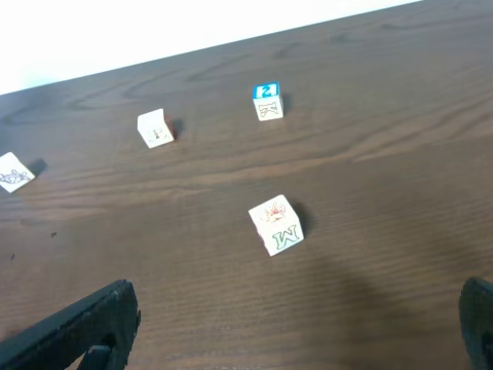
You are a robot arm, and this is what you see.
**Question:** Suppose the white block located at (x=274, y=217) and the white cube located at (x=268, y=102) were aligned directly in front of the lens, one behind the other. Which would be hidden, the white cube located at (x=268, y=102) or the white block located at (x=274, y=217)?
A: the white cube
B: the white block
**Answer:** A

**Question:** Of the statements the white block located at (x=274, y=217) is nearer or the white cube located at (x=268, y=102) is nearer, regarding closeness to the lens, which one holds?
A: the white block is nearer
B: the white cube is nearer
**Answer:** A

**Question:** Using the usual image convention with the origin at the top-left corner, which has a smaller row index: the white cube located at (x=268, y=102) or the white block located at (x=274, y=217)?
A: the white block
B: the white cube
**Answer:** B

